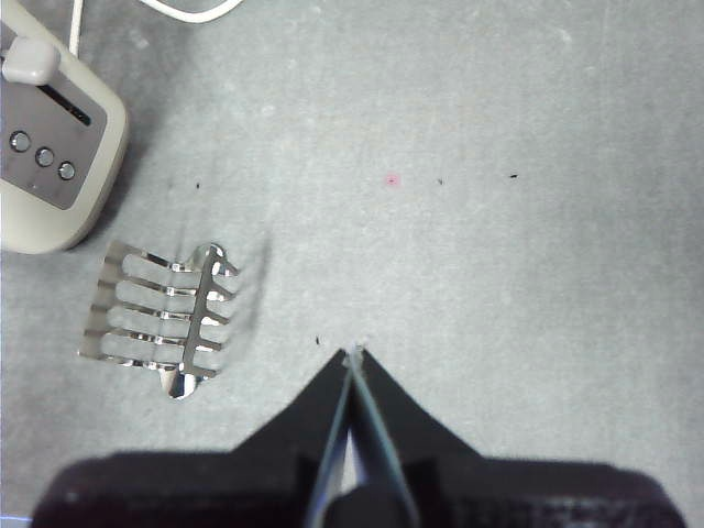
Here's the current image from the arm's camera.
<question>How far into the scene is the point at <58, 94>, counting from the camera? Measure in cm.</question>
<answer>33.1 cm from the camera.</answer>
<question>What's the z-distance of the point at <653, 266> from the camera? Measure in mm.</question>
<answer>328 mm or so.</answer>
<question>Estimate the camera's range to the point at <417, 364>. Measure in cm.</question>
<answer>It's about 33.6 cm away.</answer>
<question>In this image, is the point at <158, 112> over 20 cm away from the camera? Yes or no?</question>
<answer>yes</answer>
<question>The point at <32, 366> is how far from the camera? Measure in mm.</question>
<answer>Estimated at 382 mm.</answer>
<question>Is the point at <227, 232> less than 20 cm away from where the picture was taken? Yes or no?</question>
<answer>no</answer>
